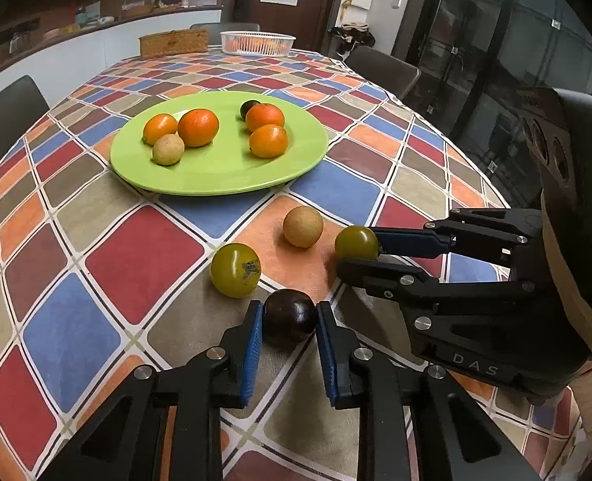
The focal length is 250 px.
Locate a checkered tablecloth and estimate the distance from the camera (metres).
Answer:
[132,262], 0.130 metres

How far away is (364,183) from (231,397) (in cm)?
21.1

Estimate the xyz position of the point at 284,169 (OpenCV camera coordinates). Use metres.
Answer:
(-0.008, -0.055, 0.185)

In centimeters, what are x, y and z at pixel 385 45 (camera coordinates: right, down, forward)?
(71.8, -154.5, 139.5)

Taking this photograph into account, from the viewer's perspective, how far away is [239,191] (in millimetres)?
158

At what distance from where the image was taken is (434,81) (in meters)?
1.24

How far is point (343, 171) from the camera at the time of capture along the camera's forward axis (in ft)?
0.76

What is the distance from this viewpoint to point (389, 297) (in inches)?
4.57

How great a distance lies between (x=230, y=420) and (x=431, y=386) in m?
0.09

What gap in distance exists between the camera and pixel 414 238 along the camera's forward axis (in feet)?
0.45

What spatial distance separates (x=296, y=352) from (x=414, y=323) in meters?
0.06

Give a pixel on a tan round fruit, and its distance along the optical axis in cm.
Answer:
[303,227], 14.9 cm

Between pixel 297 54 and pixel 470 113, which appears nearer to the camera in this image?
pixel 297 54

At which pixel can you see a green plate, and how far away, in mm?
(220, 174), 176 mm

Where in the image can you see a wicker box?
(174, 42)

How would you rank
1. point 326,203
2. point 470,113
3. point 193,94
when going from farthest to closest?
1. point 470,113
2. point 193,94
3. point 326,203

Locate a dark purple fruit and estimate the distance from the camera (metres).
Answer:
(290, 318), 0.108 metres

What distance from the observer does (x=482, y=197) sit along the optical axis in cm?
28.5

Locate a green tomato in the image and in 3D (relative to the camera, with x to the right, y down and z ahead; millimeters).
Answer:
(235, 270), at (-30, 15, 117)

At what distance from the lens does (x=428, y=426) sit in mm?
49

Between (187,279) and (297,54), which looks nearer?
(187,279)

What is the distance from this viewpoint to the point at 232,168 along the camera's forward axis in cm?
19.7

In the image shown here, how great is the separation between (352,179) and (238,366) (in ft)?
0.64
